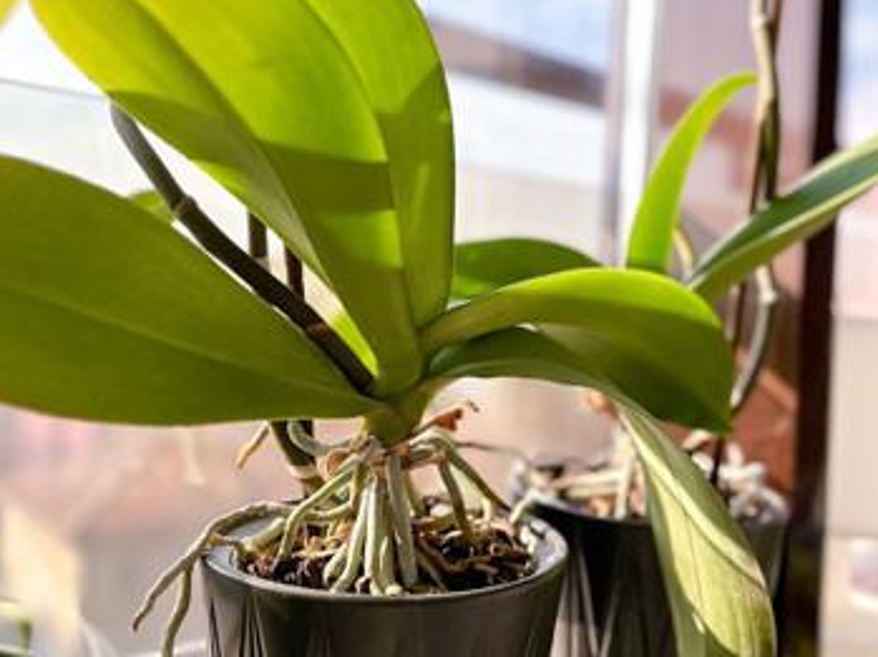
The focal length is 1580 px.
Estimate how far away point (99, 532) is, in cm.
75.4
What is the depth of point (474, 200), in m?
0.948
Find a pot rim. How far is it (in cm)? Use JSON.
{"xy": [542, 572], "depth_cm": 57.1}
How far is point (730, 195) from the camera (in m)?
1.041
